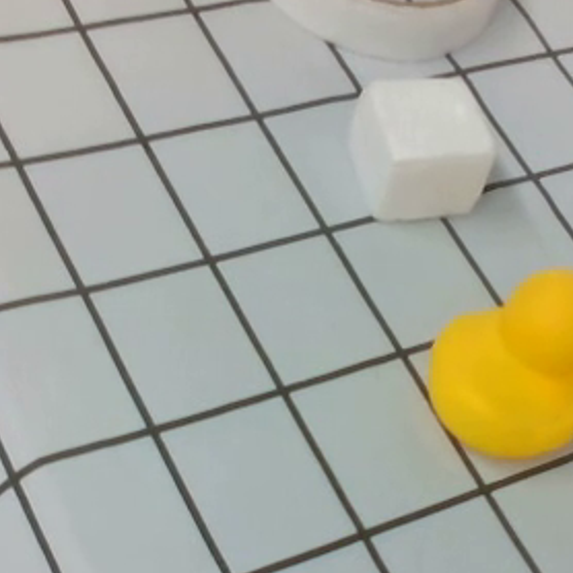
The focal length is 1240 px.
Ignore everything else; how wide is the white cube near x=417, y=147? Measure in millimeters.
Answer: About 48 millimeters
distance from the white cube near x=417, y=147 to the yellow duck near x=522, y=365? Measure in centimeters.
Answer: About 8.5 centimeters
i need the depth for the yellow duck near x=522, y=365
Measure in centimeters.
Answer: About 35.4 centimeters
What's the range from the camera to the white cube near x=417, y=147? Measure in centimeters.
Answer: About 39.2 centimeters
